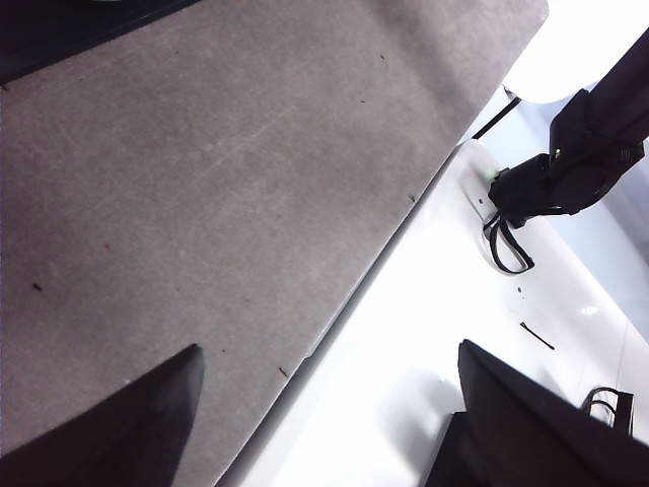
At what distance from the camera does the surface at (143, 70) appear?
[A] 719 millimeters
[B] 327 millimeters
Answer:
B
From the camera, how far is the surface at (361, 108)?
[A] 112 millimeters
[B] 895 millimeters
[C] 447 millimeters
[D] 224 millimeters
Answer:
C
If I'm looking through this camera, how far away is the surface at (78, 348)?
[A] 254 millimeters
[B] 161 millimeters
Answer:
A
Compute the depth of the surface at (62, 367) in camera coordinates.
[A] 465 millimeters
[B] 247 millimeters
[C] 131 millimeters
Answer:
B
